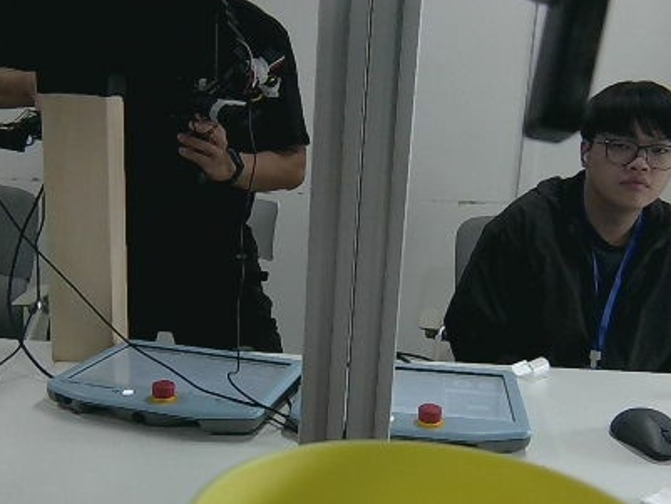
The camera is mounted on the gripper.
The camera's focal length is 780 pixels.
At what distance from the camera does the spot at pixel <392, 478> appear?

137 mm

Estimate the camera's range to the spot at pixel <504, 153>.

2252 mm

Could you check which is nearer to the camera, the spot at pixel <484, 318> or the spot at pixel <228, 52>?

The spot at pixel <228, 52>

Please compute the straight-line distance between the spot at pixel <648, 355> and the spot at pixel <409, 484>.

1582 mm

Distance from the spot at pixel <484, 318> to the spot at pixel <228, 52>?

750 mm

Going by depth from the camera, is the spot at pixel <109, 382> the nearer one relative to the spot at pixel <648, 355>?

Yes

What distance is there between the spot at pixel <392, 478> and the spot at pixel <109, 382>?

944 mm

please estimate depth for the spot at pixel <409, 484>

137 mm

